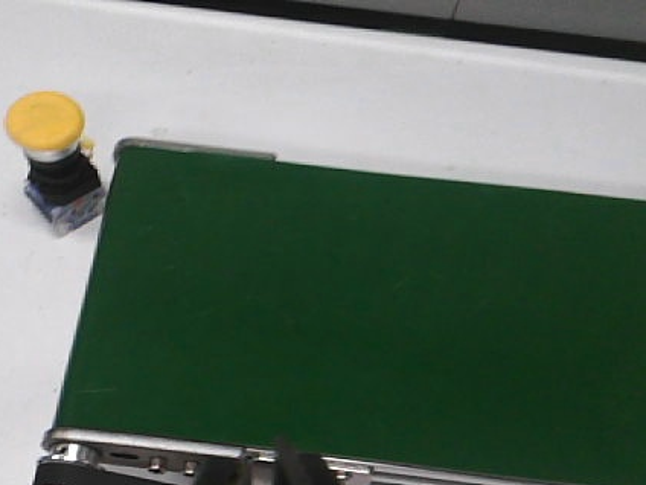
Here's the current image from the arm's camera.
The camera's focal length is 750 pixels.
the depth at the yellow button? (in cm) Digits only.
36.6
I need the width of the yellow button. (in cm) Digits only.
3.8
